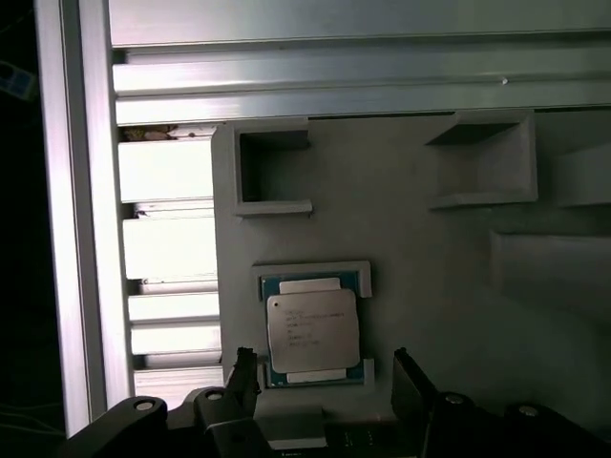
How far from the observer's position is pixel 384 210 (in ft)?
0.63

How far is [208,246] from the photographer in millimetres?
197

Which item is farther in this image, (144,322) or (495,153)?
(144,322)

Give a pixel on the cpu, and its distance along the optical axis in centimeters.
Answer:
(309, 329), 17.8 centimeters

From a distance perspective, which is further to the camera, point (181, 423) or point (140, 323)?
point (140, 323)

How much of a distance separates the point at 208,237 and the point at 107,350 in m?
0.08

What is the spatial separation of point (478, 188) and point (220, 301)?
144mm

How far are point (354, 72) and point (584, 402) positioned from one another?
21.2 centimetres

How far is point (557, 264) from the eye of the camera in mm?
150

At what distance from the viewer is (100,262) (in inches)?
7.70

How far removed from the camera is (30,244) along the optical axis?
102.3 cm

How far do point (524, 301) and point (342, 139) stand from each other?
0.13 m

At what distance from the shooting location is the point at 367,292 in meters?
0.18

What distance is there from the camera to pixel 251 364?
140 mm

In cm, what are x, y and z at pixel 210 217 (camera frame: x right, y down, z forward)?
(-4.8, -1.0, 19.5)

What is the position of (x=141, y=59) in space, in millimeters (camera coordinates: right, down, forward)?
(-84, -92, 195)

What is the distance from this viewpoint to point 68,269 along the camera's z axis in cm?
19.4

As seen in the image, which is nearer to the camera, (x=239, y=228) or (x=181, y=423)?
(x=181, y=423)
